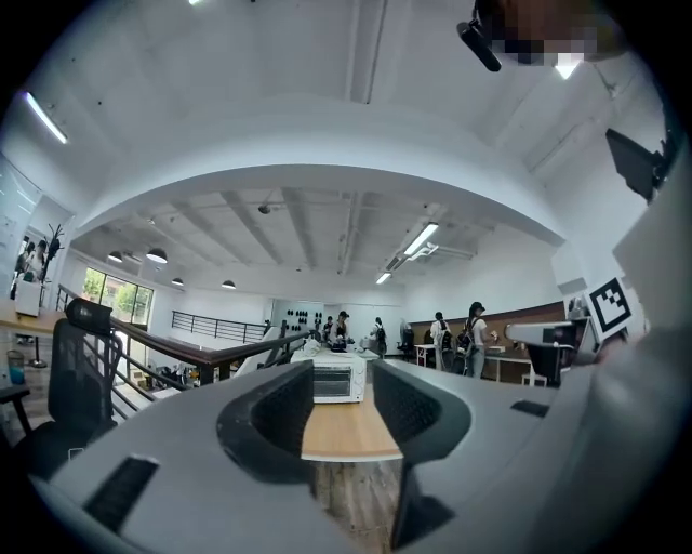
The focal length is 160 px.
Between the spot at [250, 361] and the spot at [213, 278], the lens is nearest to the spot at [250, 361].
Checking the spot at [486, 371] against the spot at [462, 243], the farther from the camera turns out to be the spot at [462, 243].
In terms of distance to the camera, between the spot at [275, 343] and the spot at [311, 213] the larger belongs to the spot at [311, 213].
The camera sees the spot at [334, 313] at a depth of 6.32 m.
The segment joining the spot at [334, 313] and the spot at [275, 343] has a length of 4.78 m.
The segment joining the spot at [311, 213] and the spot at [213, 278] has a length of 5.81 m.
